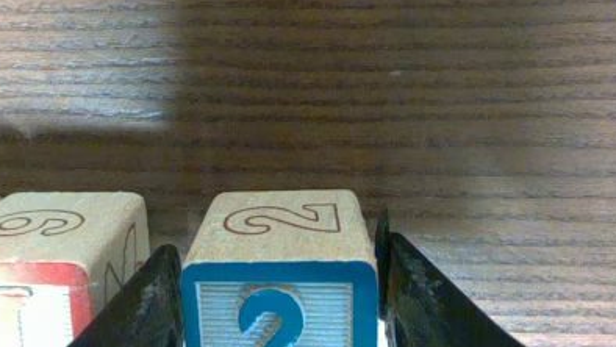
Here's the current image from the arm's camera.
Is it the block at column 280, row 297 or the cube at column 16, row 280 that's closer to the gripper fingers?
The block.
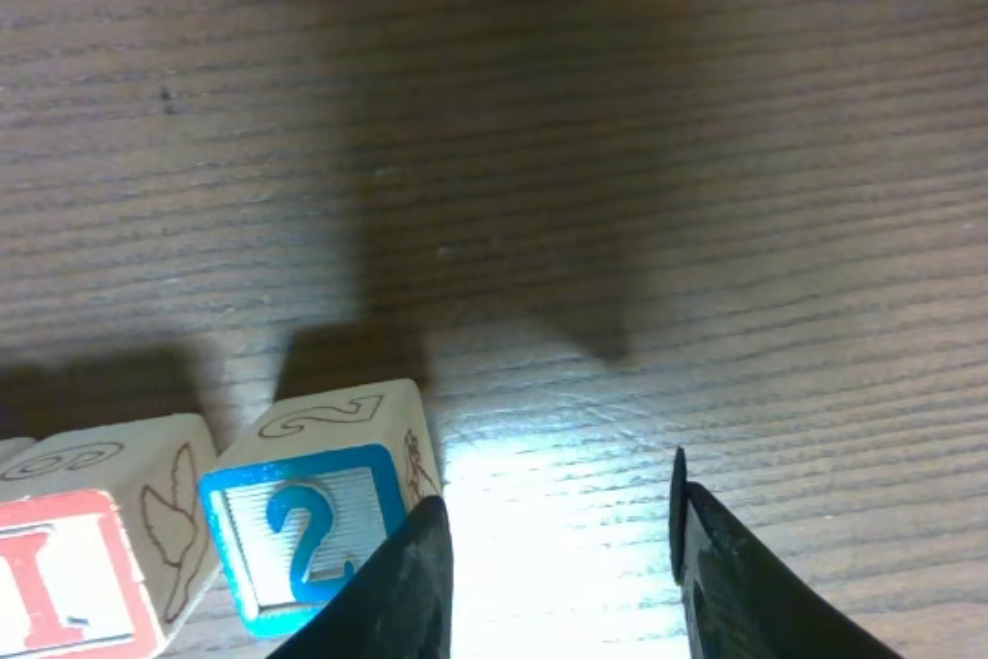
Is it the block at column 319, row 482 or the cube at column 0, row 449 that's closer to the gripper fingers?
The block.
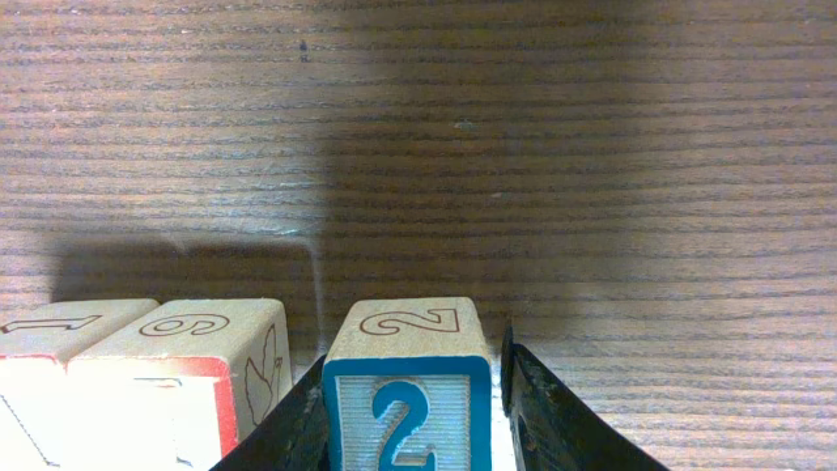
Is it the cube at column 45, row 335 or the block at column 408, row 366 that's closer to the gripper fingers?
The block.
